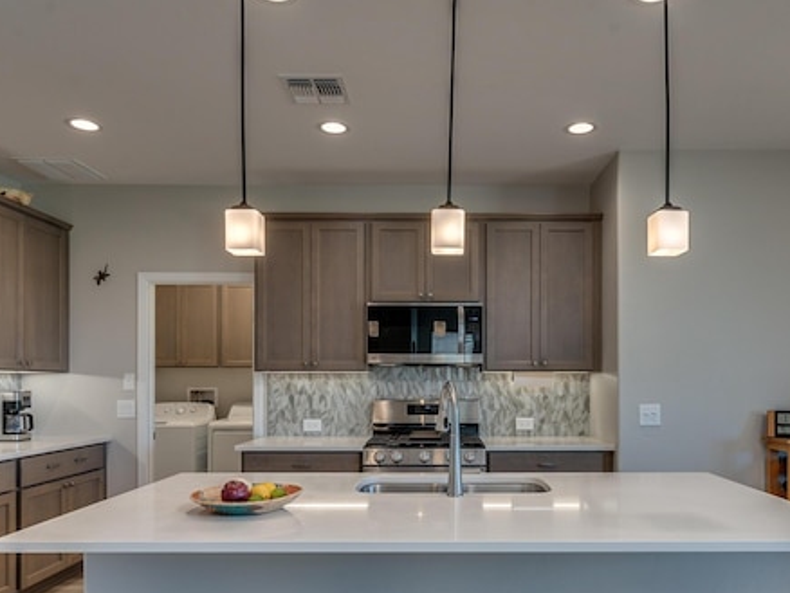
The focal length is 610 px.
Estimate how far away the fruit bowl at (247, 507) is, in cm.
180.4
